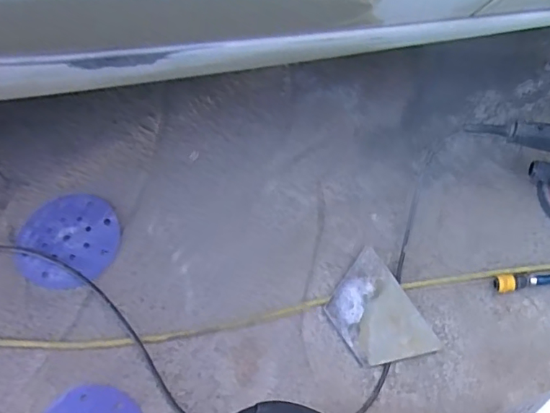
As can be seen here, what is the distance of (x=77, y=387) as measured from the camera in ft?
2.33

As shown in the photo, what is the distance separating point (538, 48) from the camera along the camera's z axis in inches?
35.68

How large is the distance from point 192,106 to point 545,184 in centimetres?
58.3

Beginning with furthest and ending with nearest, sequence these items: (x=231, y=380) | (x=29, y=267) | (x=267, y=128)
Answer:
(x=267, y=128) → (x=29, y=267) → (x=231, y=380)

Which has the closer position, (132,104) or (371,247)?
(371,247)

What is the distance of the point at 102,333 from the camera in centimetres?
74.6

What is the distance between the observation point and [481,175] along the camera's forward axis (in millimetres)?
794

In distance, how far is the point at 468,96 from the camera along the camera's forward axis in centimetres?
87.2

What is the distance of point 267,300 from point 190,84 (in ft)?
1.30

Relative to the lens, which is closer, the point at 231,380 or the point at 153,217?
the point at 231,380

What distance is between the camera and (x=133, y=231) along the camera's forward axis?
804mm

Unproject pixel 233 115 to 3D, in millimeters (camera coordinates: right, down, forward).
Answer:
(-63, -148, 892)

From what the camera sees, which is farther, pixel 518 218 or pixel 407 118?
pixel 407 118

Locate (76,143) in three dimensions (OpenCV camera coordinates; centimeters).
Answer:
(-31.1, -9.7, 89.6)

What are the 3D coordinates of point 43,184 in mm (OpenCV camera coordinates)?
(-348, -30, 863)

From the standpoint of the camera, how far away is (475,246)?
76.4 centimetres

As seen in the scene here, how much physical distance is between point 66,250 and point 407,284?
0.49 metres

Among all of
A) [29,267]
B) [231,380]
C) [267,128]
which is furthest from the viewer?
[267,128]

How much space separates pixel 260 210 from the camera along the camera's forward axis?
0.81 m

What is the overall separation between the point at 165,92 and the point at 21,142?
0.777 ft

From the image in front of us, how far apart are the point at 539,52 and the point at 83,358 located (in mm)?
894

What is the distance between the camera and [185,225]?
0.81 metres
